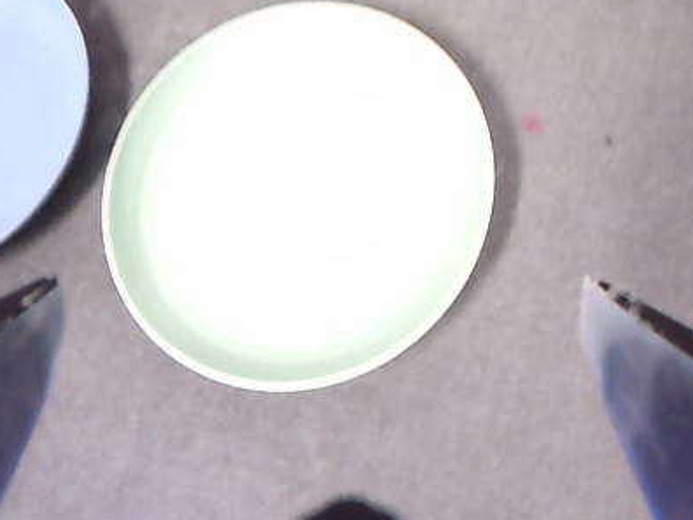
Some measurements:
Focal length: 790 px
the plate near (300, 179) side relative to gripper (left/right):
left
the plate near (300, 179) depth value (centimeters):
42
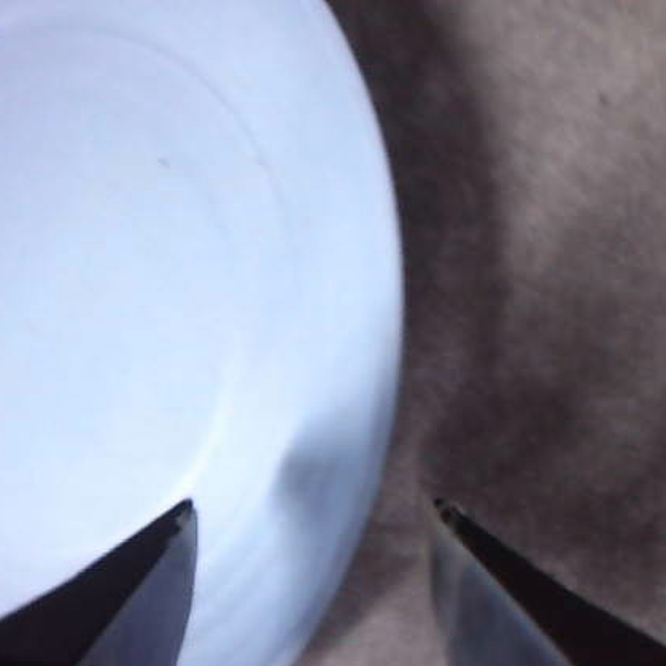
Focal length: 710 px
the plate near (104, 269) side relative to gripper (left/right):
left
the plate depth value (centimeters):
16
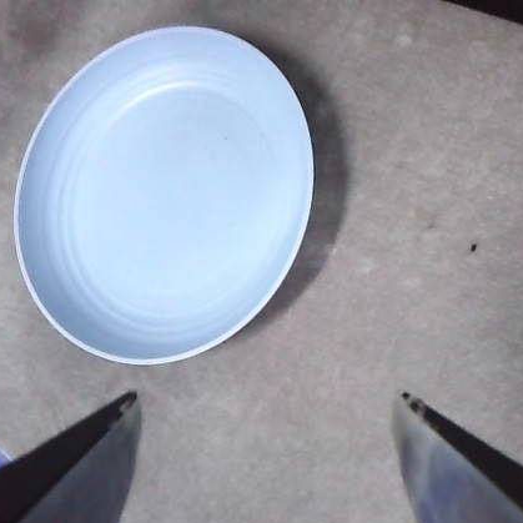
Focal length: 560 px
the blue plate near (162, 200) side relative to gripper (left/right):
left
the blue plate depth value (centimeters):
35
